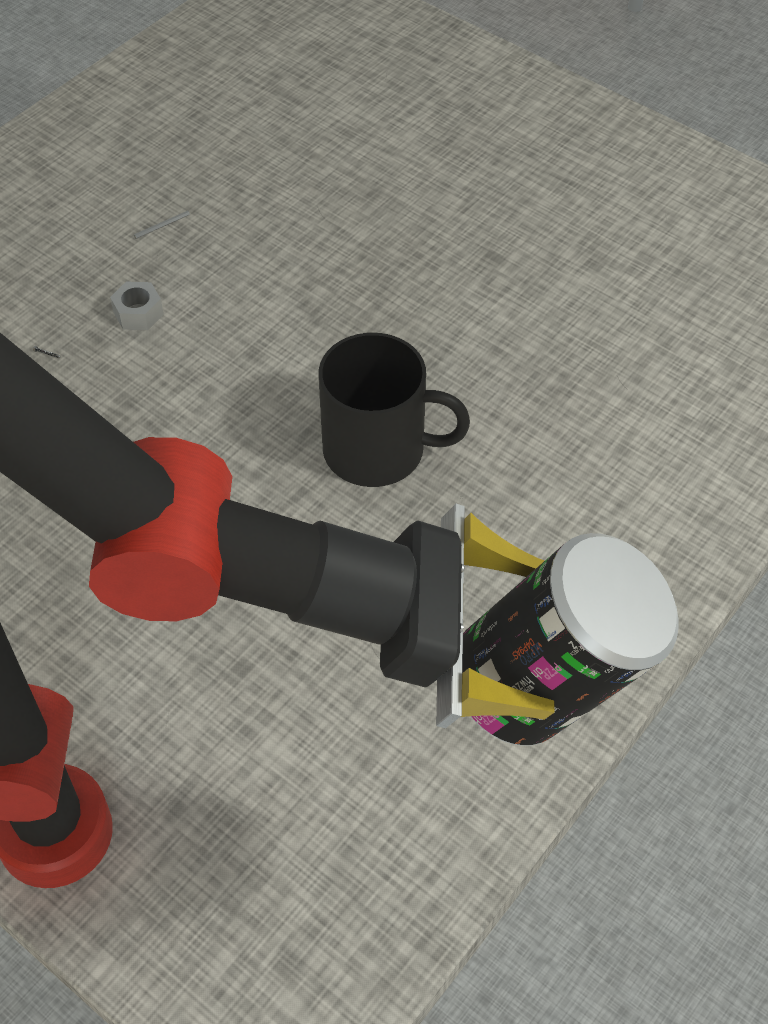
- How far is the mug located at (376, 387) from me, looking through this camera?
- approx. 114.6 cm
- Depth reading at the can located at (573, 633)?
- approx. 66.1 cm
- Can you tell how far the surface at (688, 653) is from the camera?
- approx. 103.5 cm
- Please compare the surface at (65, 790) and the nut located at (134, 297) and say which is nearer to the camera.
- the surface at (65, 790)
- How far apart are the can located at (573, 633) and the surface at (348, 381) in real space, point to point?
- approx. 51.2 cm
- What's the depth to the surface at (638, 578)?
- approx. 69.3 cm
